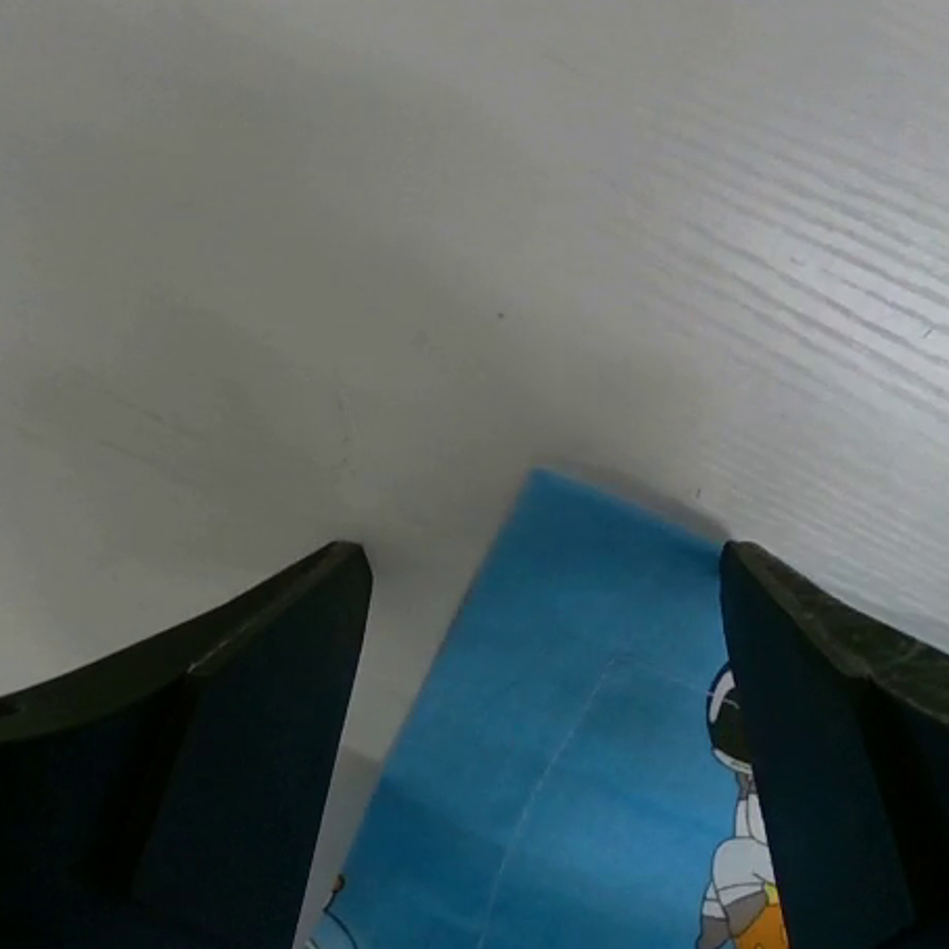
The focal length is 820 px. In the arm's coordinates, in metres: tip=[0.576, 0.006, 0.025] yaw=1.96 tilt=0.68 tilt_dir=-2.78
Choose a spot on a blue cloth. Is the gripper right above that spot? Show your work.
Blue cloth: pixel (552, 809)
Spot straight below the gripper: (538, 556)
Error right in the image ≈ 0.003 m
Error up in the image ≈ -0.052 m
Image right, in the arm's axes = (cos(yaw), sin(yaw)) = (cos(1.96), sin(1.96)) = (-0.379, 0.925)
Image up, in the arm's axes = (-sin(yaw), cos(yaw)) = (-0.925, -0.379)
Move = error right · image right + error up · image up = 0.003 · (-0.379, 0.925) + (-0.052) · (-0.925, -0.379) = (0.047, 0.022) m
New position = tip + move = (0.576, 0.006) + (0.047, 0.022) = (0.623, 0.028) m
Distance to move = √(0.047² + 0.022²) = 0.052 m
Lined up (within 0.02 m)? 0.052 ≥ 0.02, so no
